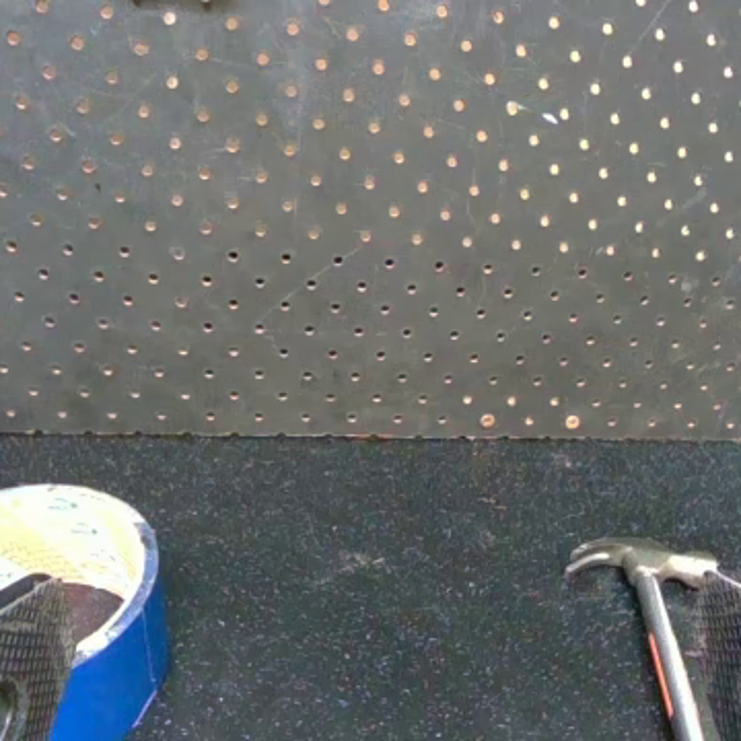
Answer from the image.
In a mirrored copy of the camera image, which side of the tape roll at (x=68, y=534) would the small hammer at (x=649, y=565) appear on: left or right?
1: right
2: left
2
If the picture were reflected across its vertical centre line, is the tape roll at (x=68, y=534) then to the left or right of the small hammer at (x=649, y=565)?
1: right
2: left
1
